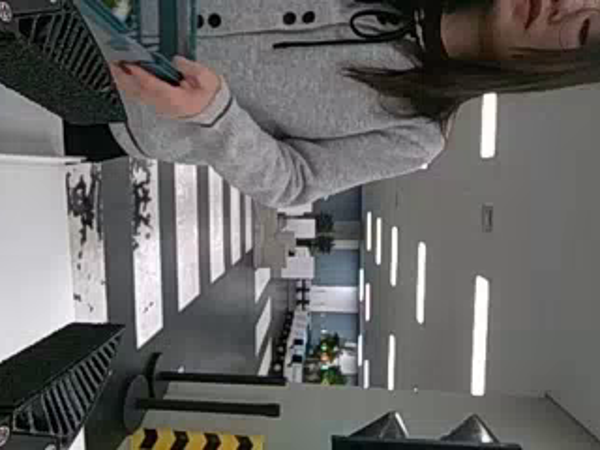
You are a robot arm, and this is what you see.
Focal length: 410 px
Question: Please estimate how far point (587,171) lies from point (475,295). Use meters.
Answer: 2.037

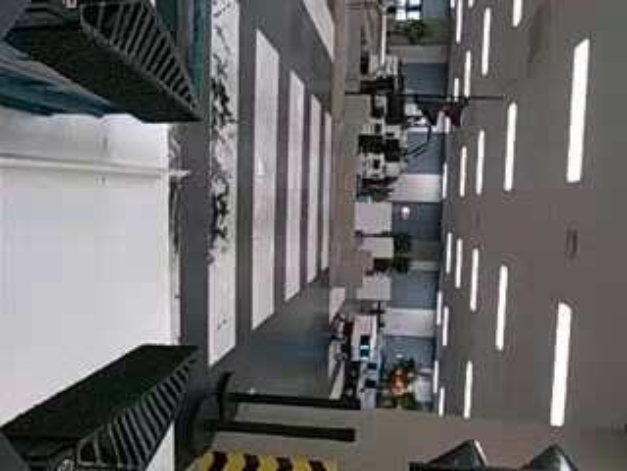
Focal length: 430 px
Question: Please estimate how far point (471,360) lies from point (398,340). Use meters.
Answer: 6.574

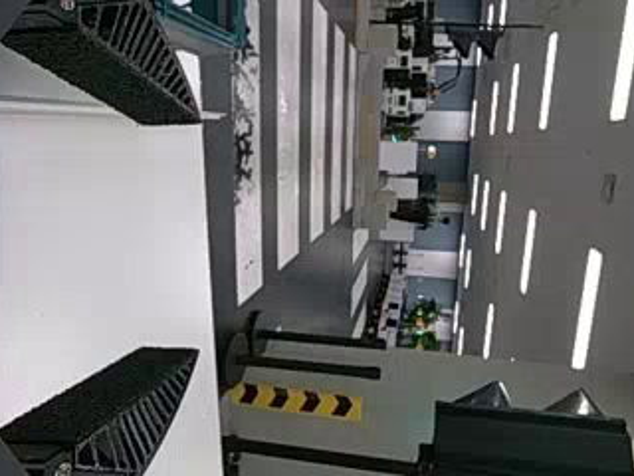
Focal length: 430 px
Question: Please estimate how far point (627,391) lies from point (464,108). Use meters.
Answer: 10.762

